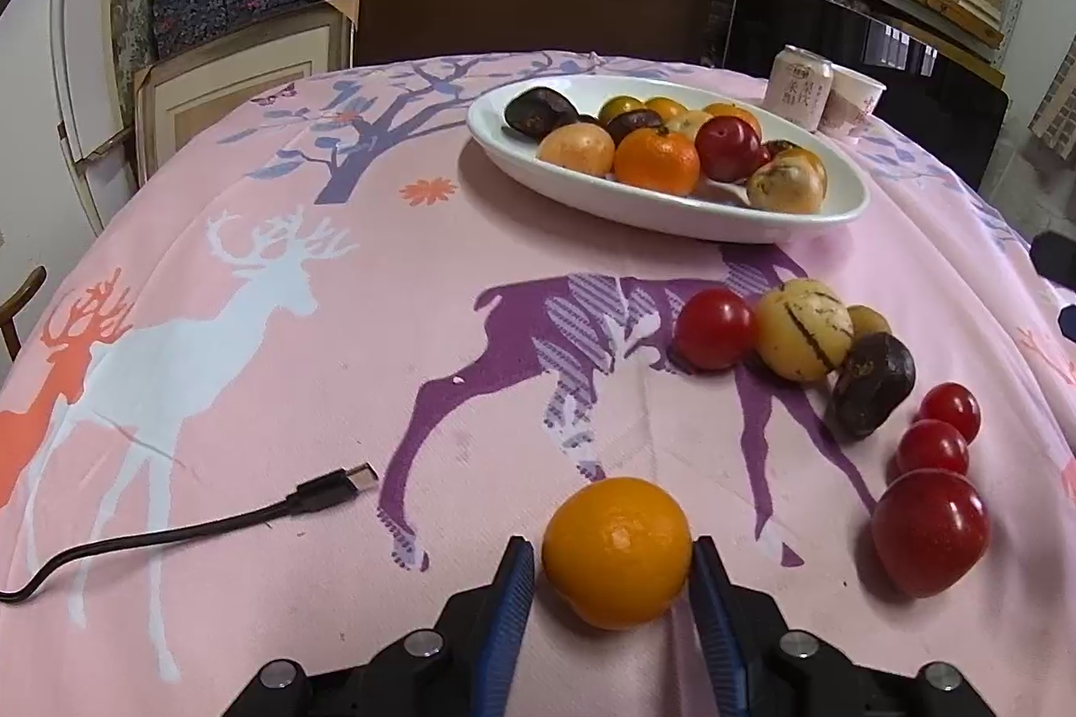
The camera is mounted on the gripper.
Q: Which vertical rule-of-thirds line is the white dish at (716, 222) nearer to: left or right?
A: right
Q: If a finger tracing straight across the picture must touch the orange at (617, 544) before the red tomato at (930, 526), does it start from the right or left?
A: left
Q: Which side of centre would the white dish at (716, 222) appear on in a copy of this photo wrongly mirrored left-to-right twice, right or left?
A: right
